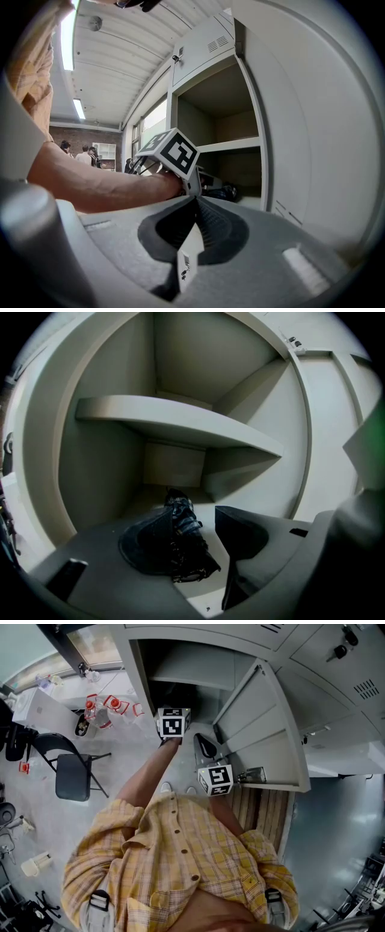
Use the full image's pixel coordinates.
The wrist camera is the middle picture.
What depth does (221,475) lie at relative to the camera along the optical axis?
0.30 meters

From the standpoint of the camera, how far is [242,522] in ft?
0.16

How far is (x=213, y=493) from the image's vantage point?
33.1 centimetres

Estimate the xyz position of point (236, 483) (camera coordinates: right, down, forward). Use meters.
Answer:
(0.119, 0.050, 0.231)

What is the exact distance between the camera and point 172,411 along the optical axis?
6.5 cm

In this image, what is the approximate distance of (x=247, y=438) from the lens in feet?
0.29

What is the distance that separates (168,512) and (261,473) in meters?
0.19

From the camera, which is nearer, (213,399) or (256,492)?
(256,492)

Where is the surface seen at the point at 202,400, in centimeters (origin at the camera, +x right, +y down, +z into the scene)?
(4.6, -31.4, 39.0)

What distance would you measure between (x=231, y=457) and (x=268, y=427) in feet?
0.42

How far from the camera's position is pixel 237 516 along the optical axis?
0.191 ft

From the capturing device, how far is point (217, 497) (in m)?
0.31

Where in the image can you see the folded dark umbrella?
(183, 531)

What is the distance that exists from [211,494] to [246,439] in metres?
0.30

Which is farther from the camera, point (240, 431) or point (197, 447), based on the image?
point (197, 447)

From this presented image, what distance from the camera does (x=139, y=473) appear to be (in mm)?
317

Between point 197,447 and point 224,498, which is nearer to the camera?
point 224,498

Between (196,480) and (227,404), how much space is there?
0.37 meters

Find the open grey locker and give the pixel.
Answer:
(103, 469)
